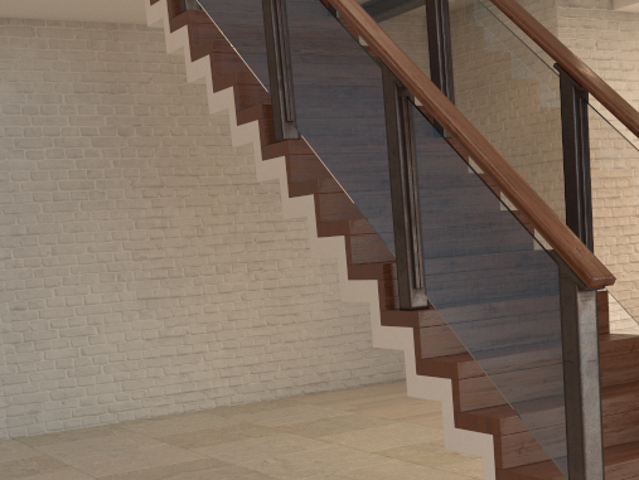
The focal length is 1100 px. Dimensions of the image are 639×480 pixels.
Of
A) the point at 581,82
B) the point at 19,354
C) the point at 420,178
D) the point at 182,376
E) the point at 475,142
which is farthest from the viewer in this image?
the point at 182,376

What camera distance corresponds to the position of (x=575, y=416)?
3.53 m

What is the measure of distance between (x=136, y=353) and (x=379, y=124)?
14.5 ft

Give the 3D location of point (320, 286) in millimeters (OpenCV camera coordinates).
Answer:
(10, 384, 9203)

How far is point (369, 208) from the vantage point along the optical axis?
4.71 metres

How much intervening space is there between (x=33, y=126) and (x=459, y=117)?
481cm

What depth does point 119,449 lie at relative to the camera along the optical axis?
23.5 feet

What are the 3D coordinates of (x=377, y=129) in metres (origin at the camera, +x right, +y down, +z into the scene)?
(0.24, -0.44, 4.61)

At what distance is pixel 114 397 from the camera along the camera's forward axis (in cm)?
837

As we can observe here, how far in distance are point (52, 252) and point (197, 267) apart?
1082 millimetres

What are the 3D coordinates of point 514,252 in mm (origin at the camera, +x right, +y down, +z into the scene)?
(677, 39, 3838)

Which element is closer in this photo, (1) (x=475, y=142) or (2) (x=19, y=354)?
(1) (x=475, y=142)

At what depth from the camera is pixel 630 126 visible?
4.49 metres

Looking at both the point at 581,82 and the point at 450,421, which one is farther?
the point at 581,82

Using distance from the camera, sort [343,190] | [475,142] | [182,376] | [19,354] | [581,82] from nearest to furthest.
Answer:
1. [475,142]
2. [581,82]
3. [343,190]
4. [19,354]
5. [182,376]

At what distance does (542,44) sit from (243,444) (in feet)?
10.7

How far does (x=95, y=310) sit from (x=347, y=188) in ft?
13.0

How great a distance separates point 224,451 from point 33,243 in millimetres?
2371

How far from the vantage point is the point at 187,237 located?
8.70m

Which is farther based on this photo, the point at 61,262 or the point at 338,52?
the point at 61,262

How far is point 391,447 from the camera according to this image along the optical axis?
6.38m

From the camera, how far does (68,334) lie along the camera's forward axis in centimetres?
825

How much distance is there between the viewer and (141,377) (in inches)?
334
